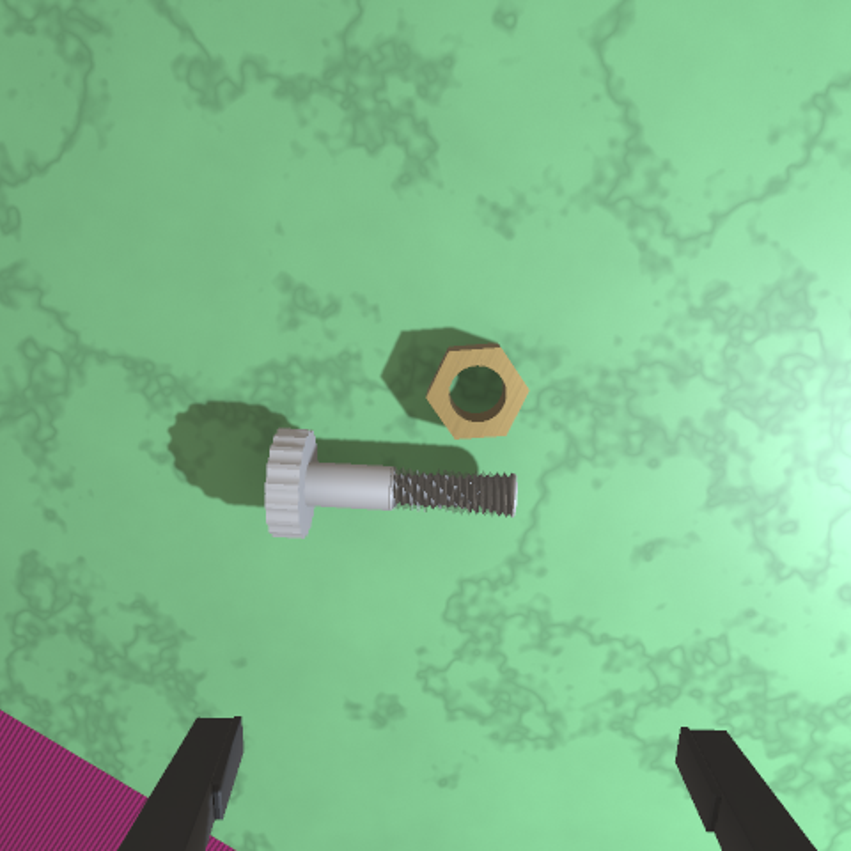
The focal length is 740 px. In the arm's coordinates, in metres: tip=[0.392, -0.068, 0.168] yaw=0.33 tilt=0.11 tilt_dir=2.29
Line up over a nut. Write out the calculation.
Nut: pixel (484, 419)
Where the gripper would land: (452, 452)
Offset right in the picture: about 0.014 m
Offset up in the picture: about 0.019 m
Picture right, in the arm's axes = (cos(yaw), sin(yaw)) = (cos(0.33), sin(0.33)) = (0.946, 0.324)
Picture up, in the arm's axes = (-sin(yaw), cos(yaw)) = (-0.324, 0.946)
Move = offset right * picture right + offset up * picture up = 0.014 * (0.946, 0.324) + 0.019 * (-0.324, 0.946) = (0.007, 0.023) m
Target = tip + move = (0.392, -0.068) + (0.007, 0.023) = (0.399, -0.045) m
Length of the move = sqrt(0.007^2 + 0.023^2) = 0.024 m
Lined up to begin with (within 0.02 m)? 0.024 >= 0.02, so no
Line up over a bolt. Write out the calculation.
Bolt: pixel (366, 486)
Where the gripper would land: (452, 452)
Offset right in the picture: about -0.037 m
Offset up in the picture: about -0.009 m
Picture right, in the arm's axes = (cos(yaw), sin(yaw)) = (cos(0.33), sin(0.33)) = (0.946, 0.324)
Picture up, in the arm's axes = (-sin(yaw), cos(yaw)) = (-0.324, 0.946)
Move = offset right * picture right + offset up * picture up = -0.037 * (0.946, 0.324) + (-0.009) * (-0.324, 0.946) = (-0.032, -0.021) m
Target = tip + move = (0.392, -0.068) + (-0.032, -0.021) = (0.360, -0.089) m
Length of the move = sqrt((-0.032)^2 + (-0.021)^2) = 0.038 m
Lined up to begin with (within 0.02 m)? 0.038 >= 0.02, so no
